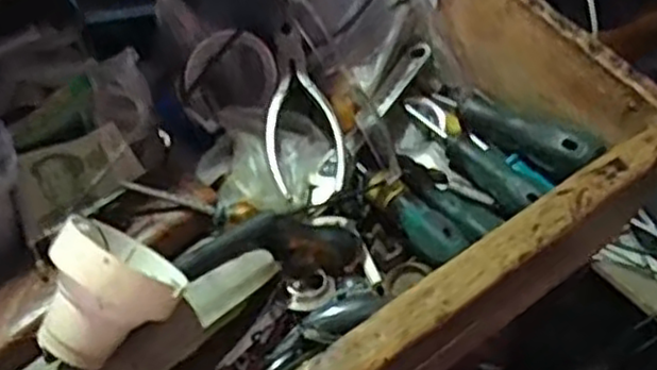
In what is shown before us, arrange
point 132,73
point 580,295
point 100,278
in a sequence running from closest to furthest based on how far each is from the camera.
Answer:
point 100,278 < point 132,73 < point 580,295

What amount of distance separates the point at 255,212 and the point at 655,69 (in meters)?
0.475

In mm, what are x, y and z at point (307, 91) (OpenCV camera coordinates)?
(-13, -57, 465)

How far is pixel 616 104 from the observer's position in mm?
431

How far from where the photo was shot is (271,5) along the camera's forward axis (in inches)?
19.01

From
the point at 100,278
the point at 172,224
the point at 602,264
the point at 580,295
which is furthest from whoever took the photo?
the point at 580,295

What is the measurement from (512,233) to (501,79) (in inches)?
6.68

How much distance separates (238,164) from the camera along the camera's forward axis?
0.445 meters

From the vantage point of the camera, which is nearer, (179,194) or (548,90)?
(179,194)

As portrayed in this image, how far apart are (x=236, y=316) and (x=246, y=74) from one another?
0.165 m

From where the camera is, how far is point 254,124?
0.461m

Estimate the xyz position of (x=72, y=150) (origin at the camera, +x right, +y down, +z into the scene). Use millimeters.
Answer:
(-155, -21, 454)

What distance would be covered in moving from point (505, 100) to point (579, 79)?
0.063 metres

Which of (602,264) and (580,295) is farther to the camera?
(580,295)

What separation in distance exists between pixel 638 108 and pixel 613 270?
1.051 ft

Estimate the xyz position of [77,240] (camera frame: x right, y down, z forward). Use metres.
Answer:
(-0.109, 0.024, 0.325)

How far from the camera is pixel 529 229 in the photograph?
353mm

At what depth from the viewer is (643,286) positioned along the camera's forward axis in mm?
698

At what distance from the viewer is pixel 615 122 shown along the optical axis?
436mm

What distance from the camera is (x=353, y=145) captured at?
1.581ft

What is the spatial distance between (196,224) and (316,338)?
0.293 feet

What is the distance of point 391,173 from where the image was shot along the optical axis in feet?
1.473

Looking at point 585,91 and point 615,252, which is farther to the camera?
point 615,252
